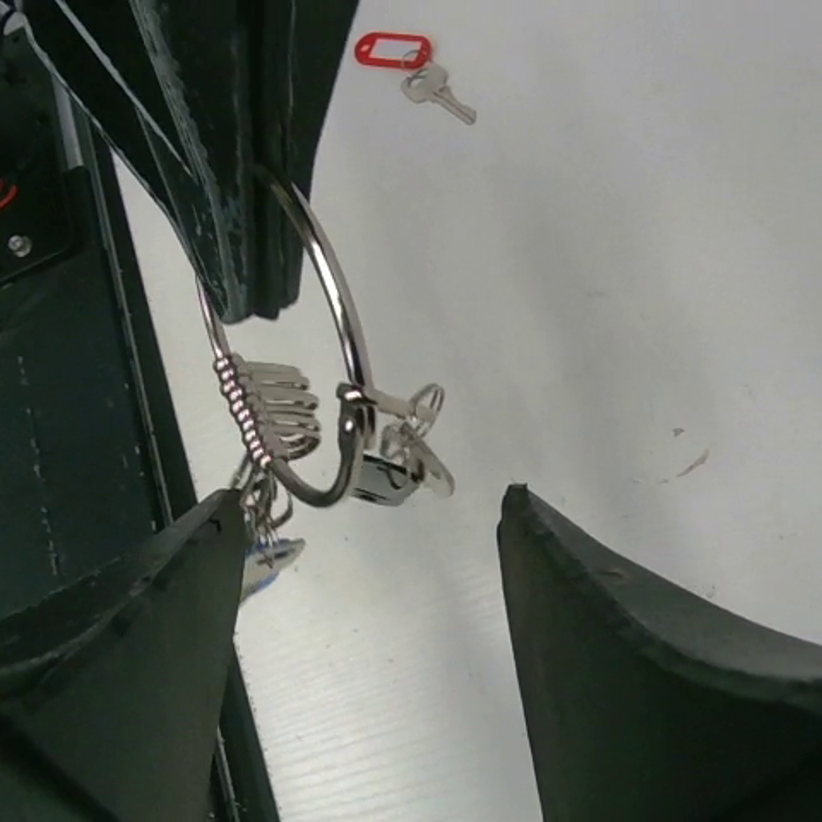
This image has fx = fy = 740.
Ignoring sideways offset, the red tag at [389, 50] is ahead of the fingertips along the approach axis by 37 centimeters.
